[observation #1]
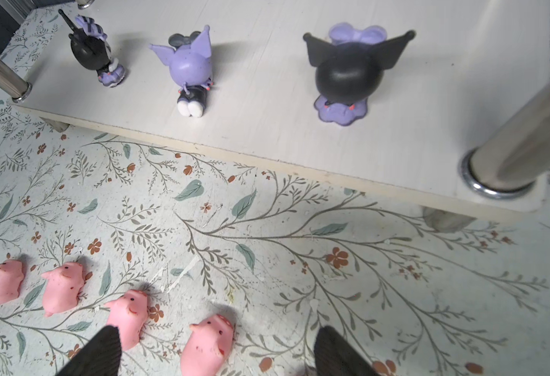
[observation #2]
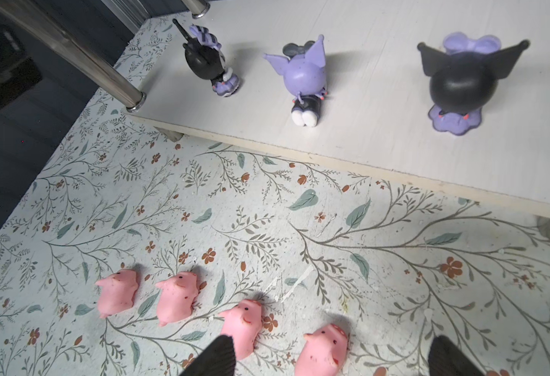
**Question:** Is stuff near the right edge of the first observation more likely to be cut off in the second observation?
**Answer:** yes

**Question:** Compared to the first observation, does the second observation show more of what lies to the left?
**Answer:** yes

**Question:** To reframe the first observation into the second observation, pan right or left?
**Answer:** left

